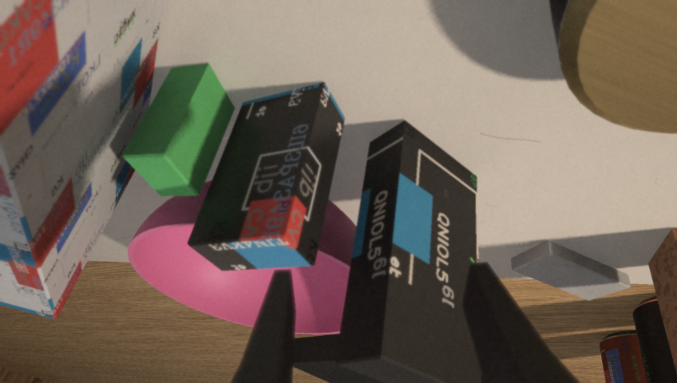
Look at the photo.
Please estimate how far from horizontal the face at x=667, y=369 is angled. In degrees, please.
90 degrees.
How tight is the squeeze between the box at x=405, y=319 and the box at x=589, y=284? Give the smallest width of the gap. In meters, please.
0.074 m.
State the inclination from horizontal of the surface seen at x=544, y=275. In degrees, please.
0 degrees.
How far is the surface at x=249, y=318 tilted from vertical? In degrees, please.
4 degrees.
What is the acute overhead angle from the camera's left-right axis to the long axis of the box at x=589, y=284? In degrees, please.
25 degrees.
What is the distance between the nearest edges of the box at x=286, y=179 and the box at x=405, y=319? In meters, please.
0.019 m.
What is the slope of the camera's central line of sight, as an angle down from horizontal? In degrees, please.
34 degrees.
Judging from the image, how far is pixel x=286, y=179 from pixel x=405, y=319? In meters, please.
0.065 m.
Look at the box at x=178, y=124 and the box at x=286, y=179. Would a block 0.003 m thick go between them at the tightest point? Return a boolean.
True
